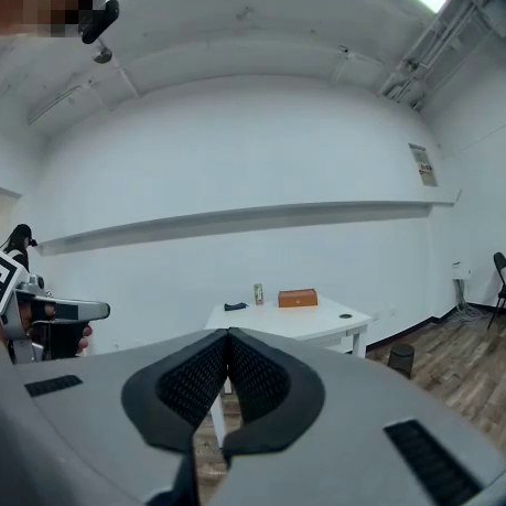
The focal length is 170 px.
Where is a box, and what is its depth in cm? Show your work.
Location: (298, 297)
Opposite edges: (277, 300), (317, 297)
Size in the image = sqrt((317 - 277)^2 + (300 - 297)^2) = 40 px
Real size ≈ 25.0 cm
Distance from the camera = focal length * real size / size in the image = 170 * 25.0 / 40 = 106.2 cm
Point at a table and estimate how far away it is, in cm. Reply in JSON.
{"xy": [287, 321], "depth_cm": 77.6}
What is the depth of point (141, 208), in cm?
128.4
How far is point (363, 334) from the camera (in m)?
0.611
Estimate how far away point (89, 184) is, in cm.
134.8
